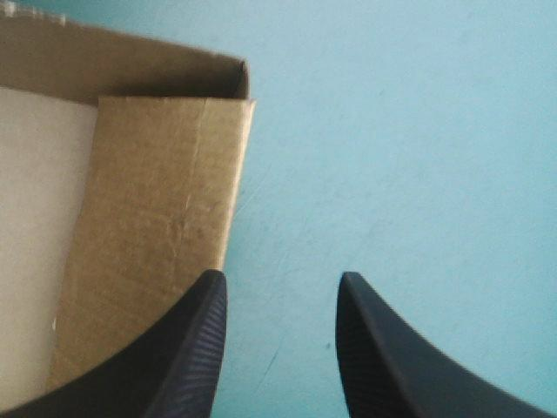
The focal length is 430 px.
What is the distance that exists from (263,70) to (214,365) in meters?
0.207

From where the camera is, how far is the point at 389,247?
0.978 feet

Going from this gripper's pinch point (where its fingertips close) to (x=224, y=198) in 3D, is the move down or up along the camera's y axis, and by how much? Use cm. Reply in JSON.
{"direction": "up", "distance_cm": 2.8}

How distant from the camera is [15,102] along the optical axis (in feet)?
0.785

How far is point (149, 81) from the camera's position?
7.59 inches

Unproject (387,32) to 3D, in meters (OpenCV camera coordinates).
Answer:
(0.075, -0.106, 0.294)

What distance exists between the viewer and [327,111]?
28.5 centimetres

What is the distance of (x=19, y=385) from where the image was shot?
241mm

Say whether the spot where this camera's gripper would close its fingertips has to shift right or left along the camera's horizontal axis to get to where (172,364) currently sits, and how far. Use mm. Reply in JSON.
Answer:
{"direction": "left", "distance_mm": 19}

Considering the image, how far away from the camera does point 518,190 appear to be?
1.058 feet

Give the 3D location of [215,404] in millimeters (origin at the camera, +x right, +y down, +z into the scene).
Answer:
(-39, 134, 270)

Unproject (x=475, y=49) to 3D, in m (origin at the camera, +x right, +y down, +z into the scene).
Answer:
(0.142, -0.100, 0.311)

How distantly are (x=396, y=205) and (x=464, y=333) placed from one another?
108 mm

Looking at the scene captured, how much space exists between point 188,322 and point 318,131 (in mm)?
211

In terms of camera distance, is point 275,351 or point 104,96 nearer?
point 104,96

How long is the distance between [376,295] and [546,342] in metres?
0.303

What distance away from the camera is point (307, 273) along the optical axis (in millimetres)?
284

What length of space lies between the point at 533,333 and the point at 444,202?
126 mm

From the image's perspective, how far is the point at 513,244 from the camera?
322 mm

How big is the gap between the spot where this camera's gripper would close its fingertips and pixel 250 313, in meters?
0.161

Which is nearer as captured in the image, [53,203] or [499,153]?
[53,203]

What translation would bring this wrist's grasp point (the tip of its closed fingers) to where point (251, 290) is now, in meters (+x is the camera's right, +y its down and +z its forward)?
(-0.018, 0.033, 0.153)

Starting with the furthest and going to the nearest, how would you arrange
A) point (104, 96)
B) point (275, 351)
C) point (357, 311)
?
point (275, 351) > point (104, 96) > point (357, 311)

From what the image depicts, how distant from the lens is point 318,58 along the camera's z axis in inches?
11.13

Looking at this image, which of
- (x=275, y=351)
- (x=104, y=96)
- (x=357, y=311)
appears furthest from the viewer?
(x=275, y=351)

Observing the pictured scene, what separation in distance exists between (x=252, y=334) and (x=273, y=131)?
131 mm

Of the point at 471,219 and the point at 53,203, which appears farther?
the point at 471,219
